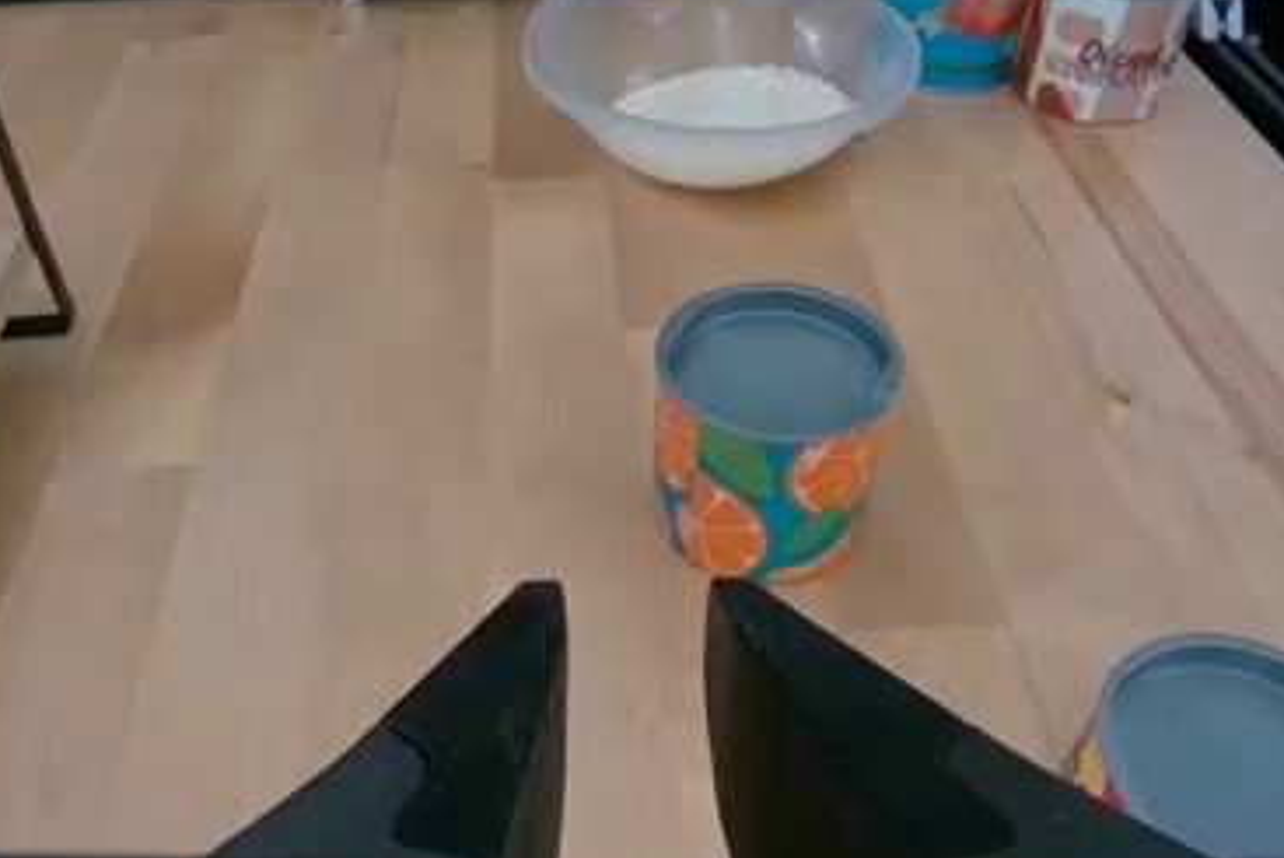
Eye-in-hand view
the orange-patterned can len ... 82 mm.
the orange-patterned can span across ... 56 mm.
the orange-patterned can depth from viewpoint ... 277 mm.
